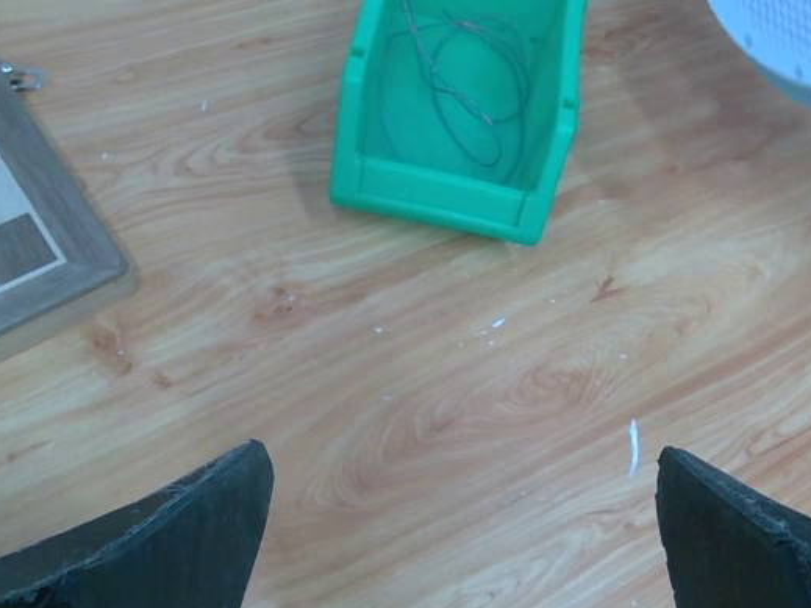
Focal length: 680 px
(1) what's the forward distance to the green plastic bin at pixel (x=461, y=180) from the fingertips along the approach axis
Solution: About 9.3 inches, forward only.
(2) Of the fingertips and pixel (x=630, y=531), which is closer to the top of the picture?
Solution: The fingertips are nearer the top of the picture than pixel (x=630, y=531).
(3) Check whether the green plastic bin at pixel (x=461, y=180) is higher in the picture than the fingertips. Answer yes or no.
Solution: Yes.
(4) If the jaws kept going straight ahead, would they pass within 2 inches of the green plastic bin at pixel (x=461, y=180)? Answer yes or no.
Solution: No
